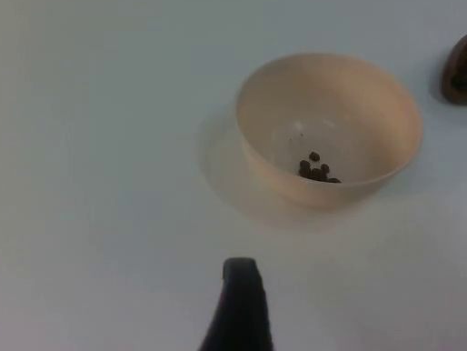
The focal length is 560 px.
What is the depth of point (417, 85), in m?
0.56
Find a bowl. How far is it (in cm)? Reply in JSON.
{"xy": [334, 105], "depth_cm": 51.0}
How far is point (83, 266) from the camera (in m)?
0.44
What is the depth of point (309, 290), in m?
0.42
